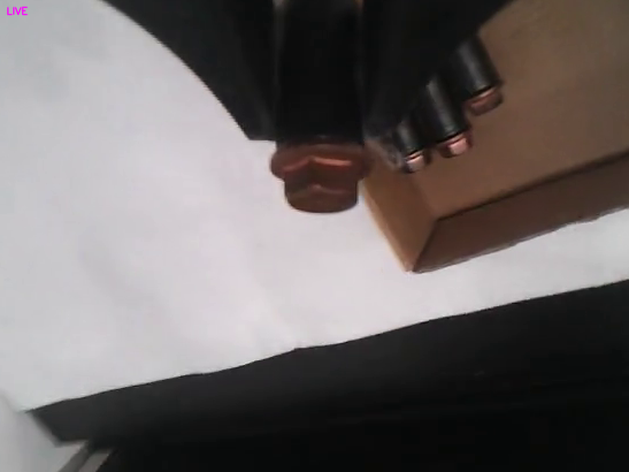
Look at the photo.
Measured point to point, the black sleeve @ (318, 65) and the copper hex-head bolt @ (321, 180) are 0.8 in apart.
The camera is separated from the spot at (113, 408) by 14.5 in.
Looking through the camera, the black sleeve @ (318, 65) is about 4.1 in away.
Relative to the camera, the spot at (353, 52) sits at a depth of 4.2 in.
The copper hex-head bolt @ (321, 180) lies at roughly 4.1 in from the camera.
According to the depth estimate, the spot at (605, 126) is 8.3 in from the camera.
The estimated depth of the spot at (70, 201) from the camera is 12.2 in.
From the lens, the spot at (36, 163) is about 12.2 in away.
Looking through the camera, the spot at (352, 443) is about 12.6 in away.
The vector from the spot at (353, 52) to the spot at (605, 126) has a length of 5.7 in.
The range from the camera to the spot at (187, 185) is 11.1 in.
